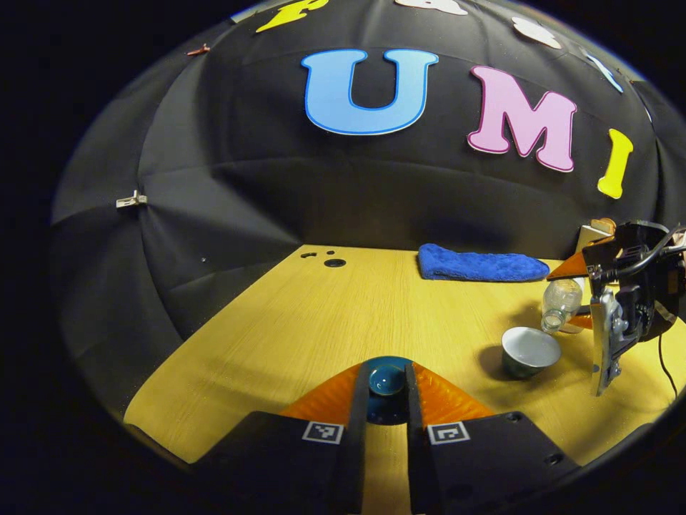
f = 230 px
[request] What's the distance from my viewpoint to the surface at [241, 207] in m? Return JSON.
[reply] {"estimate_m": 0.599}
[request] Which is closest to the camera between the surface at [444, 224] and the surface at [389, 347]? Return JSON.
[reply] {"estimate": "surface at [389, 347]"}
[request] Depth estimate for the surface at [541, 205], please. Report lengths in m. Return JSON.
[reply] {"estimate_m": 0.444}
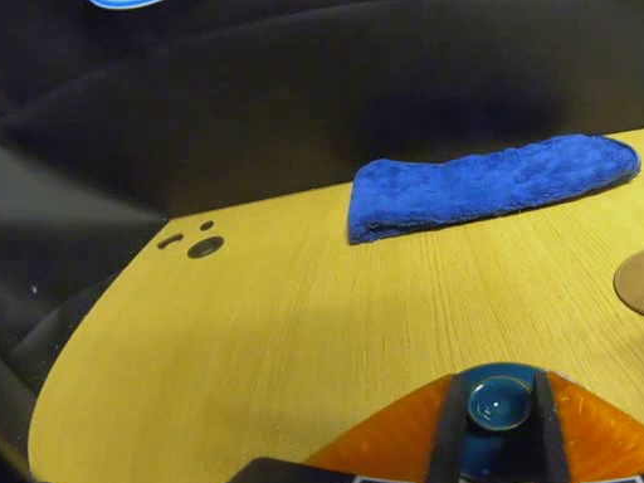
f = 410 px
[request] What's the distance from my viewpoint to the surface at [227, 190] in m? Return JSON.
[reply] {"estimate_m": 0.590}
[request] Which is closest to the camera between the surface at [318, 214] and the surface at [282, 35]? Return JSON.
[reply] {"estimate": "surface at [282, 35]"}
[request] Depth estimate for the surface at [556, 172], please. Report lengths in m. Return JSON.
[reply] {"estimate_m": 0.381}
